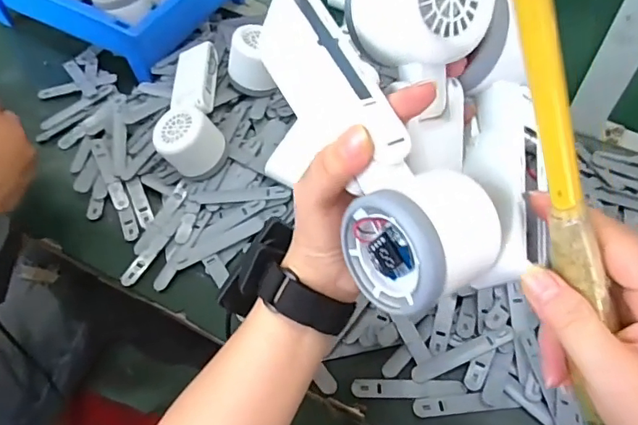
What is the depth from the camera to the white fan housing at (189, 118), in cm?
52.0
